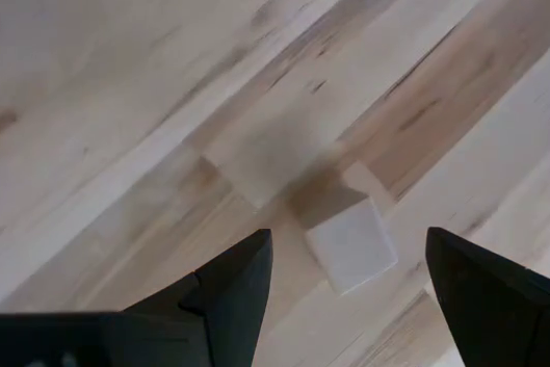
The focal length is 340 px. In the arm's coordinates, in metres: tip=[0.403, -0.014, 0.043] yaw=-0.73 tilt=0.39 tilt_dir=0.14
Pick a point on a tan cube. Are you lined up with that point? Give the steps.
Tan cube: pixel (352, 243)
Where the gripper would land: (334, 228)
Error right in the image ~ 0.007 m
Error up in the image ~ -0.007 m
Image right, in the arm's axes = (cos(yaw), sin(yaw)) = (cos(-0.73), sin(-0.73)) = (0.745, -0.667)
Image up, in the arm's axes = (-sin(yaw), cos(yaw)) = (0.667, 0.745)
Move = error right * image right + error up * image up = 0.007 * (0.745, -0.667) + (-0.007) * (0.667, 0.745) = (0.001, -0.010) m
Target = tip + move = (0.403, -0.014) + (0.001, -0.010) = (0.404, -0.024) m
Length of the move = sqrt(0.001**2 + (-0.010)**2) = 0.010 m
Lined up (within 0.02 m)? 0.010 < 0.02, so yes
